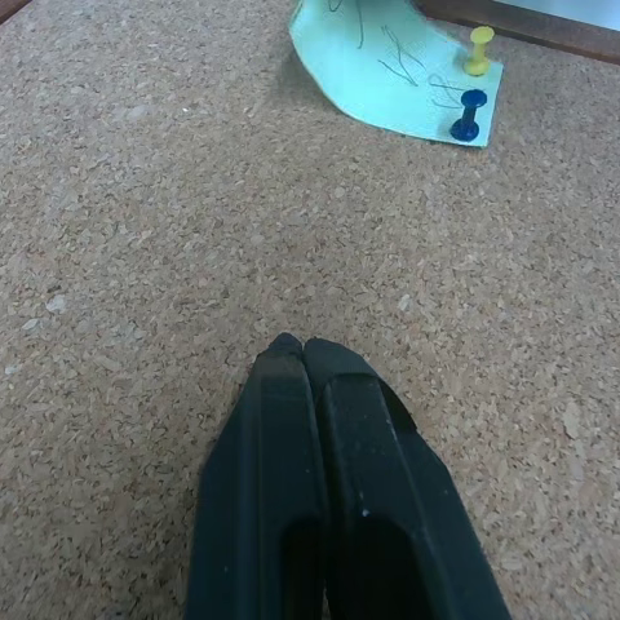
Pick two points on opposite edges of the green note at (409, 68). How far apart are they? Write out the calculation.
True size ≈ 6.8 cm
Endpoints: (292, 45), (499, 86)
Apparent size = √((499 − 292)² + (86 − 45)²) = 211 px
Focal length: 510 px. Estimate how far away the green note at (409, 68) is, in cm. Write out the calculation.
Depth = focal length × true size ÷ apparent size = 510 × 6.8 ÷ 211 = 16.4 cm
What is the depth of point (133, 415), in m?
0.10
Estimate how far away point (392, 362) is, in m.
0.11
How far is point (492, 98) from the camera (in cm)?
15.8
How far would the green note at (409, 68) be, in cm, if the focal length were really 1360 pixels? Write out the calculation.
Depth = focal length × true size ÷ apparent size = 1360 × 6.8 ÷ 211 = 43.8 cm
